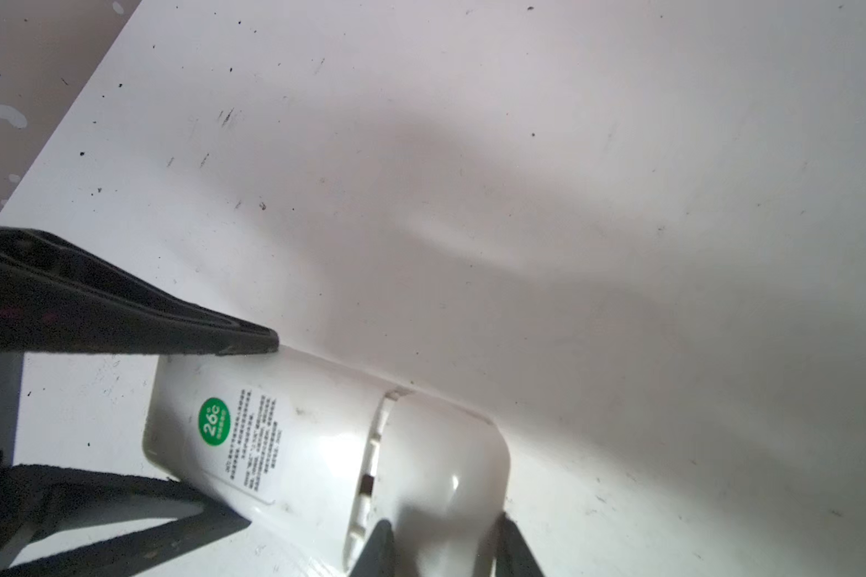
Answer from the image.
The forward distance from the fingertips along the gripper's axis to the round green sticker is 36 mm.
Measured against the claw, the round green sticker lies left.
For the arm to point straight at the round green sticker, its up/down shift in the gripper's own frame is 6 mm up.
